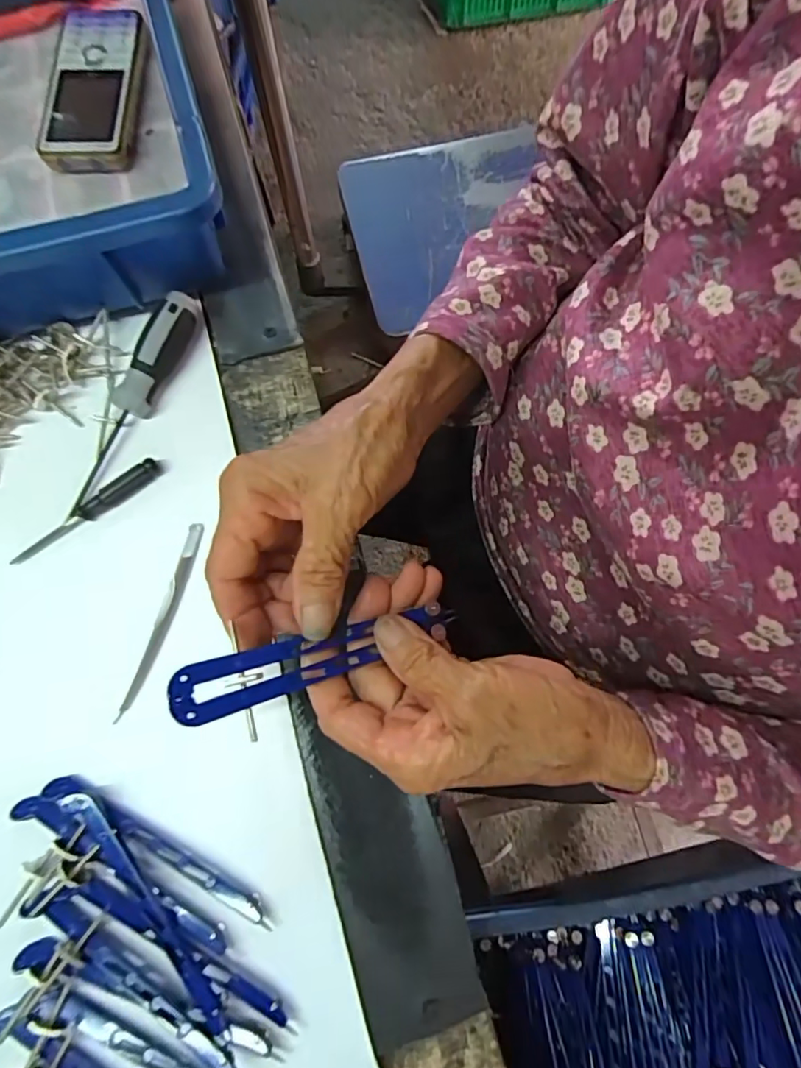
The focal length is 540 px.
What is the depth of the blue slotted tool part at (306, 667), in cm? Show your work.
Edge pixels: (168, 703), (444, 623)
Actual span parallel to the image plane ≈ 12.1 cm
Span in pixels = √((444 − 168)² + (703 − 623)²) = 287 px
Distance from the camera = focal length × actual span ÷ span in pixels = 540 × 12.1 ÷ 287 = 22.8 cm
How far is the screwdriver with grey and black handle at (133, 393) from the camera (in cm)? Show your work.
Edge pixels: (186, 295), (74, 519)
Actual span parallel to the image plane ≈ 14.5 cm
Span in pixels = √((186 − 74)² + (519 − 295)²) = 250 px
Distance from the camera = focal length × actual span ÷ span in pixels = 540 × 14.5 ÷ 250 = 31.3 cm
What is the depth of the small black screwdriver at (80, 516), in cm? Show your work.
Edge pixels: (13, 563), (161, 462)
Actual span parallel to the image plane ≈ 10.1 cm
Span in pixels = √((161 − 13)² + (563 − 462)²) = 179 px
Distance from the camera = focal length × actual span ÷ span in pixels = 540 × 10.1 ÷ 179 = 30.5 cm
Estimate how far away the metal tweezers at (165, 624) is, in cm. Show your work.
Edge pixels: (201, 523), (123, 717)
Actual span parallel to the image plane ≈ 11.2 cm
Span in pixels = √((201 − 123)² + (717 − 523)²) = 209 px
Distance from the camera = focal length × actual span ÷ span in pixels = 540 × 11.2 ÷ 209 = 28.9 cm
